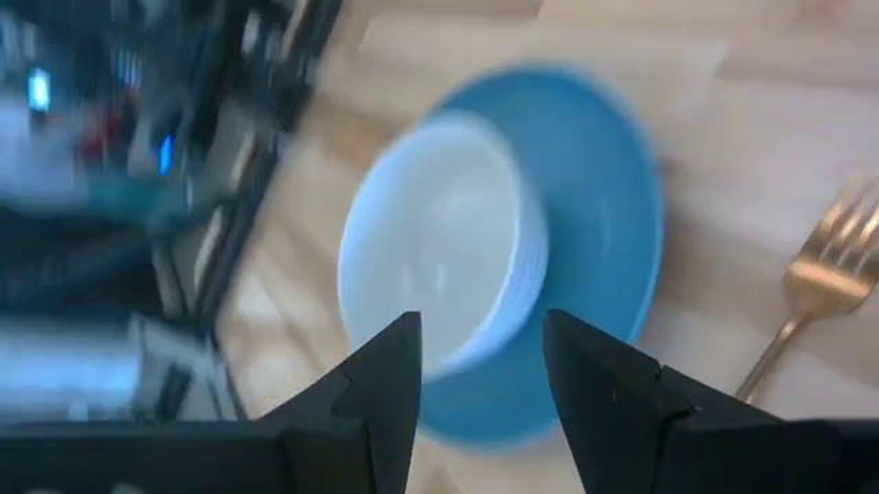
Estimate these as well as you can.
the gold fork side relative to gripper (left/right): Right
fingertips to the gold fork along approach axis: 3 inches
